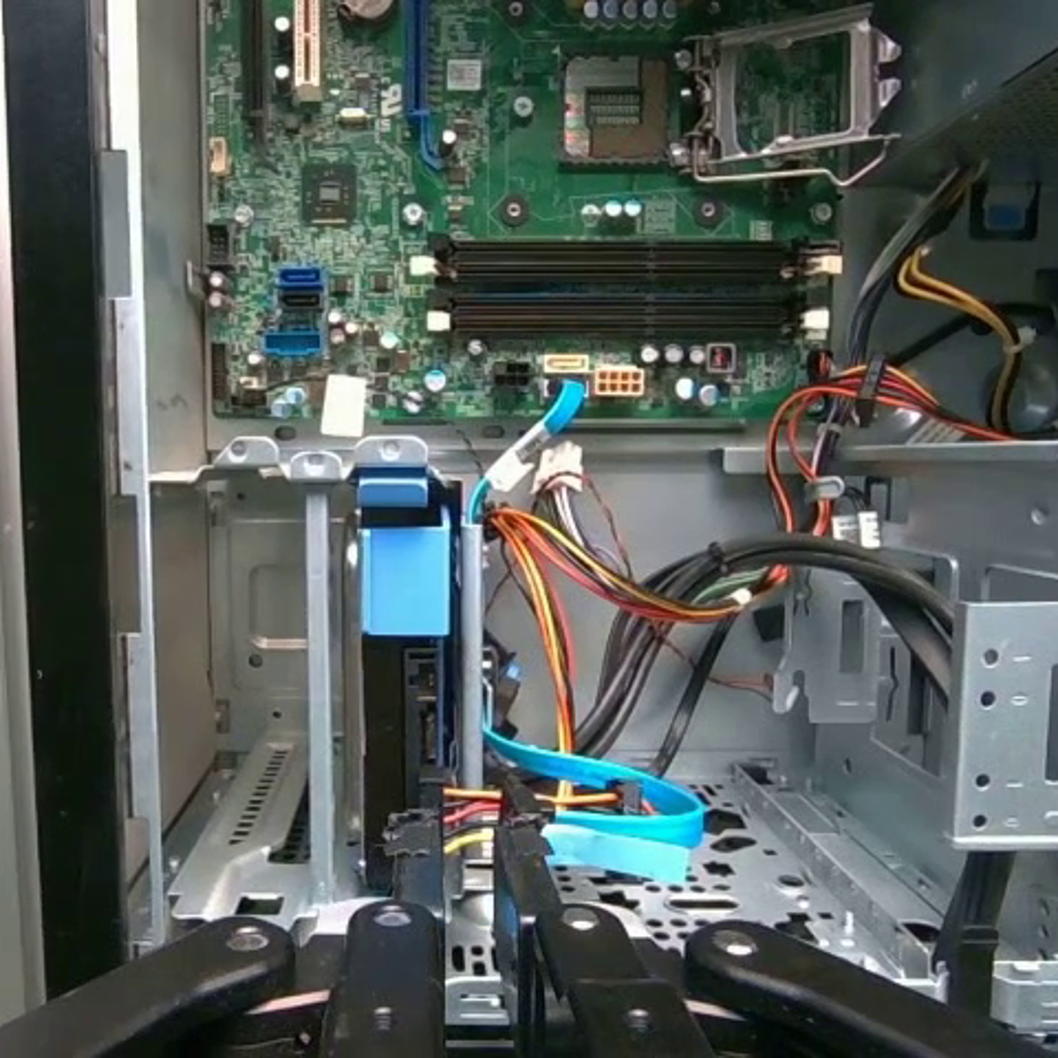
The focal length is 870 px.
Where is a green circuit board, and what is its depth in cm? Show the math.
Position in the image: (331, 188)
Edge pixels: (210, 211), (834, 211)
Span in pixels = 834 - 210 = 624 px
True span ~ 24.4 cm
Distance = focal length * true span / span in pixels = 870 * 24.4 / 624 = 34.0 cm
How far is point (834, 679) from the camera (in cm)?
31.3
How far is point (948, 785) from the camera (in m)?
0.213
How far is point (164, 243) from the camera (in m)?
0.301
